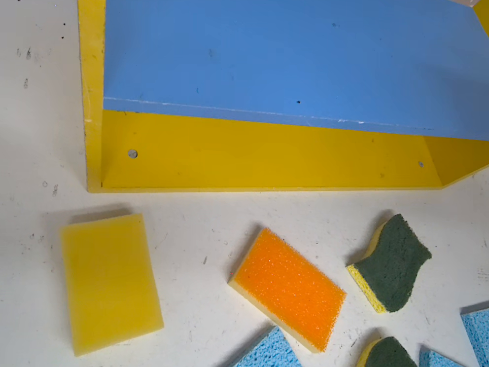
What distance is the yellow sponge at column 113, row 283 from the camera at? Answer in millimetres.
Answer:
280
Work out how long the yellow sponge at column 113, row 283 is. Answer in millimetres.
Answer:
97
